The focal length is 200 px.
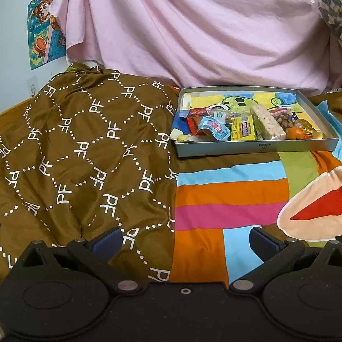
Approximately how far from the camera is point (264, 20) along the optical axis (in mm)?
414

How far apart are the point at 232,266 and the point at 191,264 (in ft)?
0.17

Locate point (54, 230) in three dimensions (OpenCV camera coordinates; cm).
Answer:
(-15.8, 7.7, 22.3)

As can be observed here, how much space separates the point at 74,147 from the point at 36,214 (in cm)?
14.7

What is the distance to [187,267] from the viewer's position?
22.2 centimetres

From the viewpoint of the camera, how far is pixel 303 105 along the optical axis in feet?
1.41

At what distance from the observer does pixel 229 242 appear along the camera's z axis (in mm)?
249

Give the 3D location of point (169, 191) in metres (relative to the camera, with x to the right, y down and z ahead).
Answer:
(-0.002, 0.032, 0.319)

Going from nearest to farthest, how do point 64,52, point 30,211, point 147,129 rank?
point 30,211 → point 147,129 → point 64,52

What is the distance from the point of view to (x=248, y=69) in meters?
0.47

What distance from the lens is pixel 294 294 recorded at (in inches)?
1.73

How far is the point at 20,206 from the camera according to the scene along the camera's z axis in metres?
0.20

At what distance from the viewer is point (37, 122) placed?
304 mm

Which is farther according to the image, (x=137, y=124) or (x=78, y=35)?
(x=78, y=35)

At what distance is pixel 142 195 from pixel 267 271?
0.768ft

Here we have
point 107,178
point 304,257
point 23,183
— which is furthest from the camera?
point 107,178

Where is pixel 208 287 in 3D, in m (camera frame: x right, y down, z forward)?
(0.012, 0.039, 0.056)

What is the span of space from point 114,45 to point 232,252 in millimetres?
579

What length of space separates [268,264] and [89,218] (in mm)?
256

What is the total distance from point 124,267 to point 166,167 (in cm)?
19.0

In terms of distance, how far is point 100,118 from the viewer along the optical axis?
1.152 feet

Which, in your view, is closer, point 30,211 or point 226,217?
point 30,211

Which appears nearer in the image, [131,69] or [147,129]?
[147,129]
